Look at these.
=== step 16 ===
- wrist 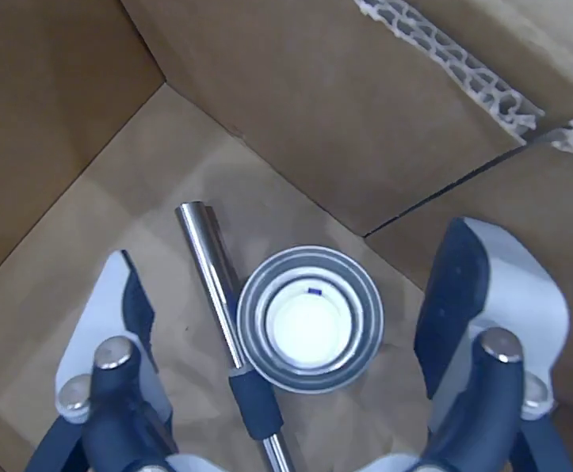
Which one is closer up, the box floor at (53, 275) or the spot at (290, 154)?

the spot at (290, 154)

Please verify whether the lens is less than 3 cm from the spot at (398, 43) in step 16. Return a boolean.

false

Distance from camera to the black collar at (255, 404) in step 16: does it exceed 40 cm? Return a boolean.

false

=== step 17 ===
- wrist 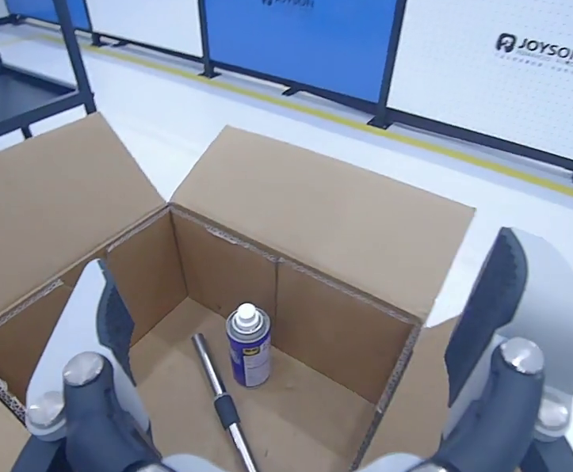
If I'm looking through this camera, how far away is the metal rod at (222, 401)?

39.9 cm

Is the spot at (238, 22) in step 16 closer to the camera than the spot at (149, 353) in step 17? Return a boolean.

true

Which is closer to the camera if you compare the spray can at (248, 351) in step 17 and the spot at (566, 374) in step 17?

the spot at (566, 374) in step 17

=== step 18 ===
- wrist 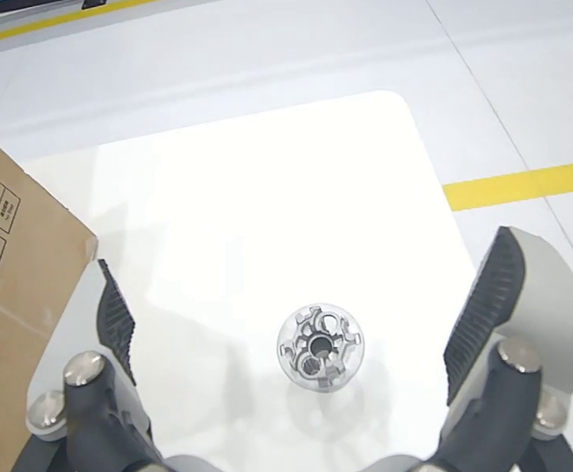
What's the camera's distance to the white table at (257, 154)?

40.8 cm

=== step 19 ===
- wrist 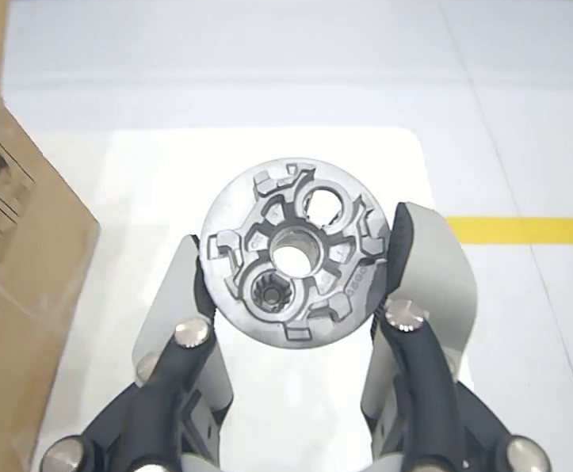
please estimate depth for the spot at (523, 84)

143.4 cm

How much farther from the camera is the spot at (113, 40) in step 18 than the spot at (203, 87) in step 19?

31.4 cm

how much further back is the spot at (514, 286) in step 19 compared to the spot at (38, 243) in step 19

68.0 cm

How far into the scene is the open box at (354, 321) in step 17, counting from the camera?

36.0 cm

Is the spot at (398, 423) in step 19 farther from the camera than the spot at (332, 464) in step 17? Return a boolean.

false

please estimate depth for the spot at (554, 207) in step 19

111.8 cm

